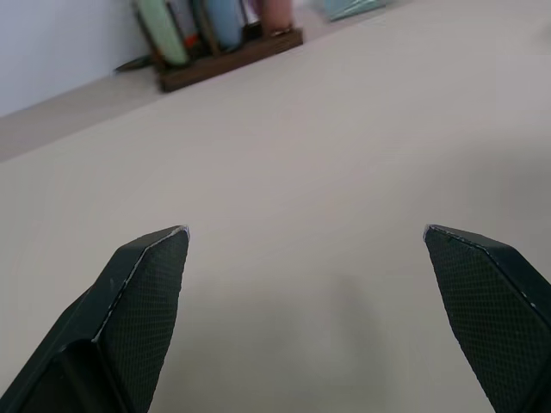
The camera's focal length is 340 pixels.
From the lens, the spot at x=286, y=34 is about 47.3 centimetres away.
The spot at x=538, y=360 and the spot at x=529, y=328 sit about 0.6 centimetres from each other.
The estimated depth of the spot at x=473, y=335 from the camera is 7.8 centimetres.
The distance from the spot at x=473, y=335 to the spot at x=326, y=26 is 54.1 centimetres.
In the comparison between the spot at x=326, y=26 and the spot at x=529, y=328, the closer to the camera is the spot at x=529, y=328.
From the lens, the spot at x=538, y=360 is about 6.1 centimetres away.
